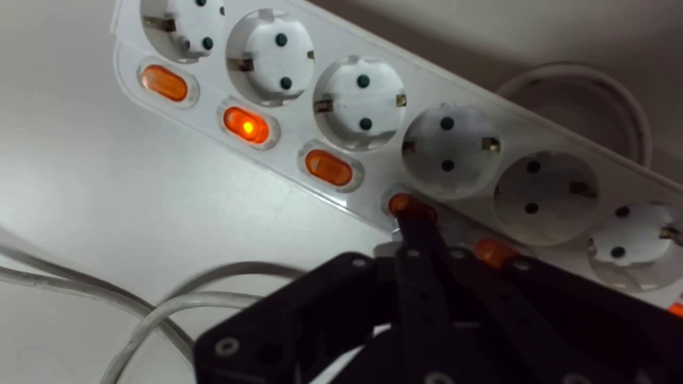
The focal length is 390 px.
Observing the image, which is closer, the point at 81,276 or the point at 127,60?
the point at 127,60

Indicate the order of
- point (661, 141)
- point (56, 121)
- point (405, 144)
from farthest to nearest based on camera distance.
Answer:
point (56, 121), point (661, 141), point (405, 144)

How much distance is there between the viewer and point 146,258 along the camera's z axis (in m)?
0.252

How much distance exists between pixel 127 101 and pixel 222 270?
0.114m

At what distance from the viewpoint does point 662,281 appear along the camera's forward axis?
16.2 cm

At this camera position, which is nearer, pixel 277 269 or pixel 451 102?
pixel 451 102

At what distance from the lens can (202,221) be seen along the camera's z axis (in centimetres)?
23.9

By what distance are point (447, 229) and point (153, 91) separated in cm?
14.8

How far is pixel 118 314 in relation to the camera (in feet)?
0.875

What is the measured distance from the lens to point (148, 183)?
0.776 ft

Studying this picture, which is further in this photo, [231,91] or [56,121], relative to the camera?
[56,121]

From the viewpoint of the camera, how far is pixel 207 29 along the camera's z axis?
7.21 inches

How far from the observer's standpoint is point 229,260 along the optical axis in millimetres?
244

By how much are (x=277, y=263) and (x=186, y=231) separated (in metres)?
0.060

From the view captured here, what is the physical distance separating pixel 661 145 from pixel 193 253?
0.264m

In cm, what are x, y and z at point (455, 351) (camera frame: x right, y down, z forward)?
(2.2, 3.1, 7.7)

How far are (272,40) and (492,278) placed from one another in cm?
13.8

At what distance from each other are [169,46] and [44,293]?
0.205 metres

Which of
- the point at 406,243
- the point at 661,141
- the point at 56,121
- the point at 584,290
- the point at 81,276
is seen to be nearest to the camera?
the point at 584,290

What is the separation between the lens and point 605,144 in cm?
19.2

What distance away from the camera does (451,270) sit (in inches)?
4.70

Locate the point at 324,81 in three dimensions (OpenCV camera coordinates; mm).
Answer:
(-8, -48, 169)

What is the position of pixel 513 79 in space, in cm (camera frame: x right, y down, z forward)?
(8.1, -5.5, 18.7)
